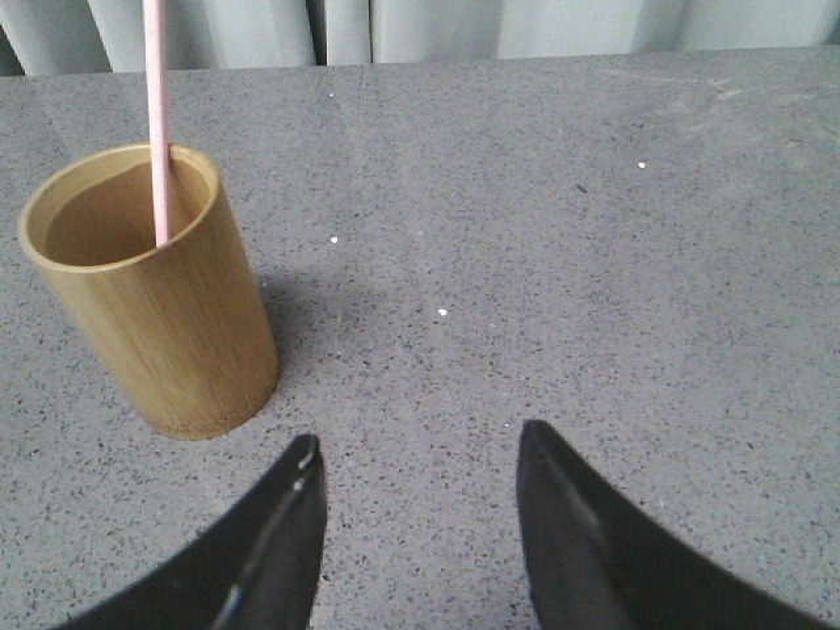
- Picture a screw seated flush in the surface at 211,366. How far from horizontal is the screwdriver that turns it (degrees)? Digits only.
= 2
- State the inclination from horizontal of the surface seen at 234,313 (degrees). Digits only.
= 89
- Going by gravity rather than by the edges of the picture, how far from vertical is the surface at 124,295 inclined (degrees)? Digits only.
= 1
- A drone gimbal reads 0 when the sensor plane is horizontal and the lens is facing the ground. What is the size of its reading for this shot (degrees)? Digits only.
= 41
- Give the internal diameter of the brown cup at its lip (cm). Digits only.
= 7.6
